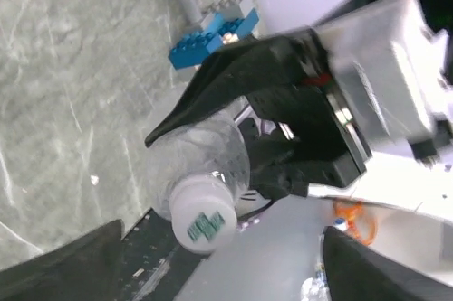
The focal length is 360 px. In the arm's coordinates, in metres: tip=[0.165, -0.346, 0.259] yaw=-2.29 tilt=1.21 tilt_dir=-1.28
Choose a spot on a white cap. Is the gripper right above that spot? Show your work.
White cap: pixel (204, 218)
Spot straight below the gripper: (199, 228)
Gap right in the image ≈ 0.002 m
Gap up in the image ≈ 0.004 m
Image right, in the arm's axes = (cos(yaw), sin(yaw)) = (cos(-2.29), sin(-2.29)) = (-0.659, -0.752)
Image up, in the arm's axes = (-sin(yaw), cos(yaw)) = (0.752, -0.659)
Move = gap right × image right + gap up × image up = 0.002 × (-0.659, -0.752) + 0.004 × (0.752, -0.659) = (0.002, -0.004) m
Target = tip + move = (0.165, -0.346) + (0.002, -0.004) = (0.167, -0.350) m
Length of the move = √(0.002² + (-0.004)²) = 0.004 m
Lined up (within 0.02 m)? 0.004 < 0.02, so yes
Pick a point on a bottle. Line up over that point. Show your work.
Bottle: pixel (197, 164)
Spot straight below the gripper: (199, 228)
Gap right in the image ≈ 0.018 m
Gap up in the image ≈ 0.031 m
Image right, in the arm's axes = (cos(yaw), sin(yaw)) = (cos(-2.29), sin(-2.29)) = (-0.659, -0.752)
Image up, in the arm's axes = (-sin(yaw), cos(yaw)) = (0.752, -0.659)
Move = gap right × image right + gap up × image up = 0.018 × (-0.659, -0.752) + 0.031 × (0.752, -0.659) = (0.011, -0.034) m
Target = tip + move = (0.165, -0.346) + (0.011, -0.034) = (0.176, -0.380) m
Length of the move = √(0.011² + (-0.034)²) = 0.036 m
Lined up to begin with (within 0.02 m)? 0.036 ≥ 0.02, so no
